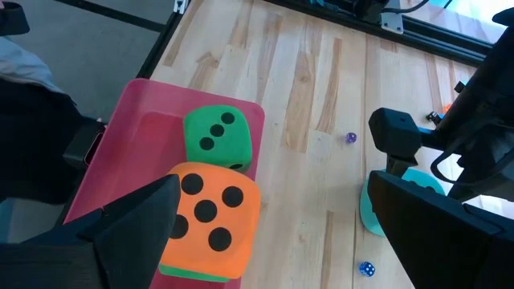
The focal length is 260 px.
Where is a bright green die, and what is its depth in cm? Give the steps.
Position in the image: (217, 138)
Opposite edges: (185, 141), (250, 137)
Apparent span = √((250 - 185)² + (141 - 137)²) = 65 px
Physical span ≈ 7.7 cm
Depth = focal length · physical span / apparent span = 260 · 7.7 / 65 = 30.8 cm
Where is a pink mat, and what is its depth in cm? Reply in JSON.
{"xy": [132, 144], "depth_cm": 37.0}
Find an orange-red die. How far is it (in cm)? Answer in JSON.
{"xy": [210, 221], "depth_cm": 19.3}
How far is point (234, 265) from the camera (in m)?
0.188
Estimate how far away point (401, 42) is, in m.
0.571
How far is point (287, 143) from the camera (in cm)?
41.8
